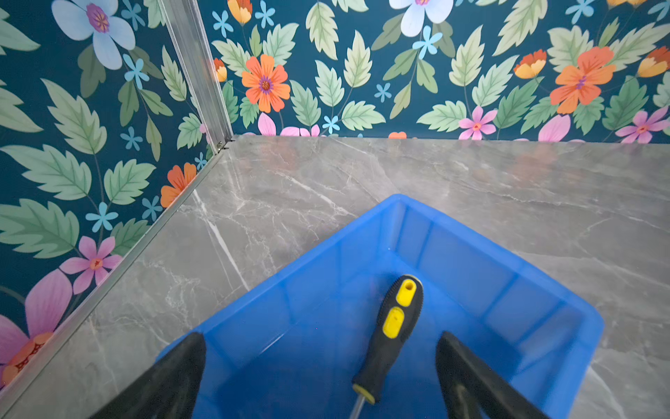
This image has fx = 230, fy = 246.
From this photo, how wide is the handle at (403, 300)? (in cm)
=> I'd put it at 2.0 cm.
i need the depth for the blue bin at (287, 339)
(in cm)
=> It's 17.7 cm away.
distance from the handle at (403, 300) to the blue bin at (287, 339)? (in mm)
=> Close to 90 mm.
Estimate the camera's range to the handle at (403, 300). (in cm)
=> About 16.6 cm from the camera.
